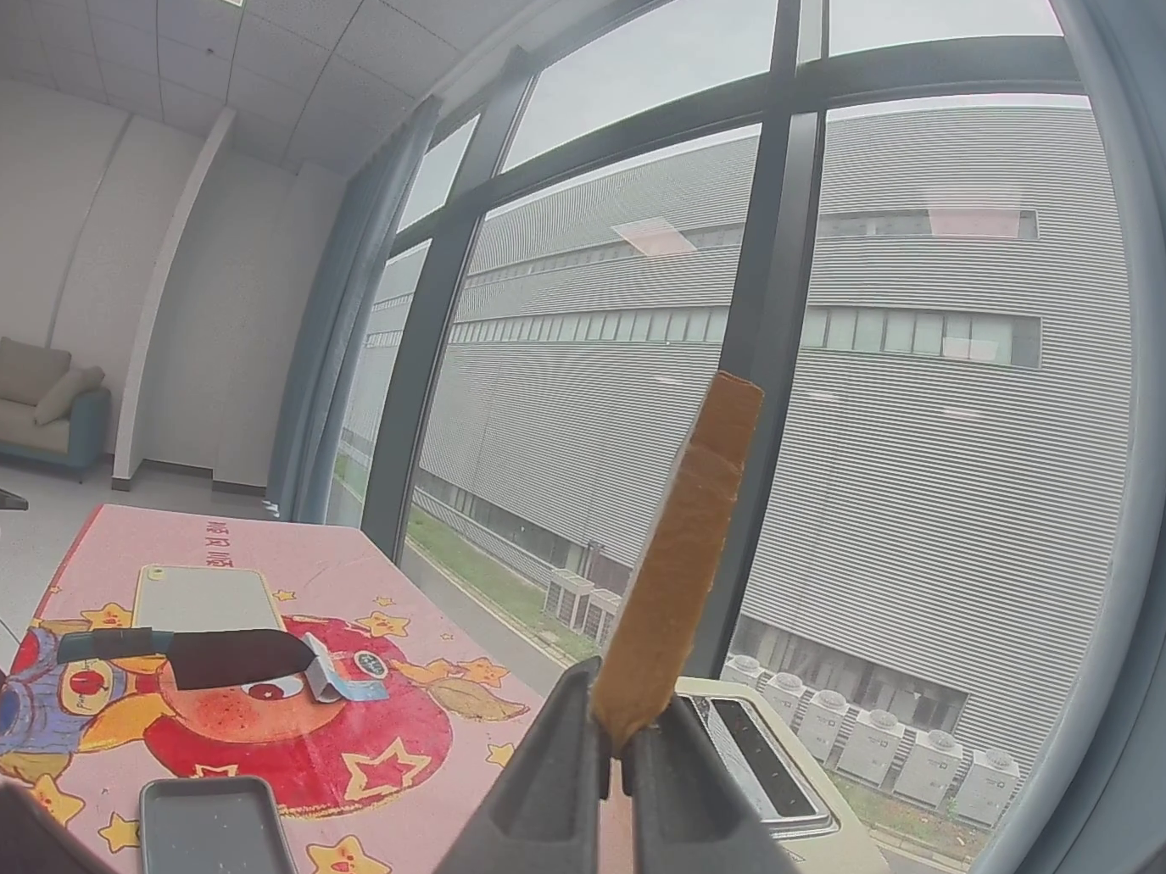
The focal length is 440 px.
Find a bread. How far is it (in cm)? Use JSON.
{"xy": [677, 559], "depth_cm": 7.3}
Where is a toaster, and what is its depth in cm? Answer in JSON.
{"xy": [779, 777], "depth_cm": 22.5}
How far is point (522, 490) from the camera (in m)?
1.19
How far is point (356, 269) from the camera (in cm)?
204.3
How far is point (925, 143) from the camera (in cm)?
63.2
